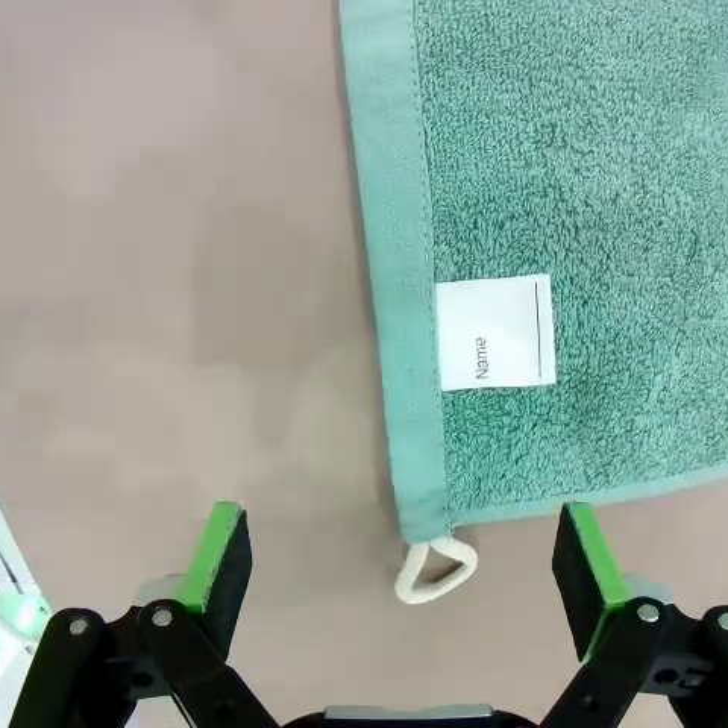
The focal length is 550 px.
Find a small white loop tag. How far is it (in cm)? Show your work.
Position in the image: (454, 549)
Edges: (396, 578), (476, 560)
Size in pixels = √((476 − 396)² + (578 − 560)²) = 82 px
True size ≈ 2.8 cm
Distance from the camera = focal length × true size ÷ size in pixels = 550 × 2.8 ÷ 82 = 18.8 cm
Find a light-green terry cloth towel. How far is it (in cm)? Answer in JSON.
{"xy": [613, 190], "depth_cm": 14.0}
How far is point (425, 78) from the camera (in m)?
0.127
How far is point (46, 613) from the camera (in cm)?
35.1
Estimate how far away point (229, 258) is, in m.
0.142
